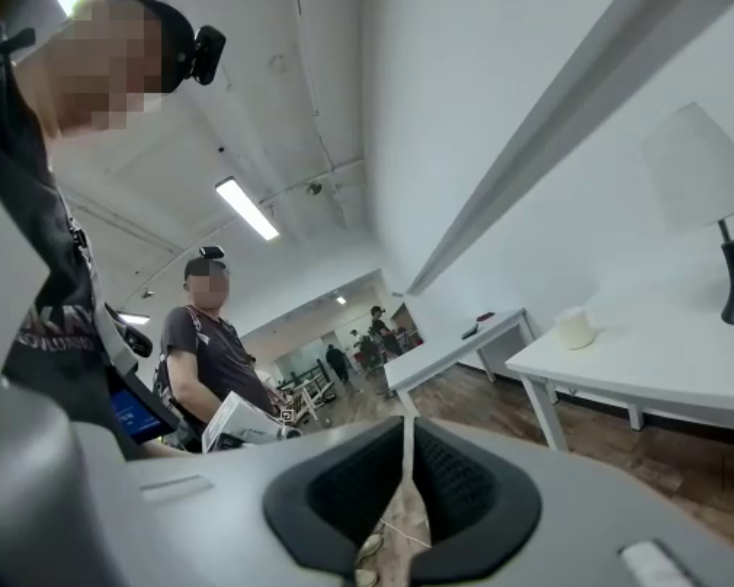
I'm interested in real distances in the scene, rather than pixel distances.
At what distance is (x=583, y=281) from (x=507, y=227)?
52.1 centimetres

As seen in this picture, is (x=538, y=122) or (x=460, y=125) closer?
(x=538, y=122)

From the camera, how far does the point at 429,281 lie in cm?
273.0

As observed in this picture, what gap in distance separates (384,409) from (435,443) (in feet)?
10.527

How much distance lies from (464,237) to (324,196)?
95.32 inches

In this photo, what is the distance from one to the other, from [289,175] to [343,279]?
6.298 feet

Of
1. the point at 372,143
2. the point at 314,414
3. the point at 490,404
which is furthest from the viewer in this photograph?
the point at 314,414

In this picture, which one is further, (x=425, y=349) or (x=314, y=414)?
(x=314, y=414)

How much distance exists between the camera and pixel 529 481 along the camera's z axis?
1.54 inches

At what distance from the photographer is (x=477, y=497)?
0.050 metres

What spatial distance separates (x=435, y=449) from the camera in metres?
0.078

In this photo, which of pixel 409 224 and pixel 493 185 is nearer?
pixel 493 185

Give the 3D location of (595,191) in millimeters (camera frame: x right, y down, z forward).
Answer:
(802, -405, 492)

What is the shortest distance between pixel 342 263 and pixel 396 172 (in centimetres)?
229.6

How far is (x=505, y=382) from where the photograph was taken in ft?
5.718

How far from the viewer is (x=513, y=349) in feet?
4.634

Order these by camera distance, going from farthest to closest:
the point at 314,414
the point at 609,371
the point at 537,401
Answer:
the point at 314,414
the point at 537,401
the point at 609,371

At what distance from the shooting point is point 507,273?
3.977 feet

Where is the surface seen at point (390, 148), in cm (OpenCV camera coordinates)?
(16.3, -129.2, 176.5)

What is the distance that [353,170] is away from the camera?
2.812m

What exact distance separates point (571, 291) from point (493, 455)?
1165mm

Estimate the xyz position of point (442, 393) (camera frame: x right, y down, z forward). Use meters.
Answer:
(0.882, 1.205, 2.344)

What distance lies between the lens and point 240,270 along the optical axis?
3916mm
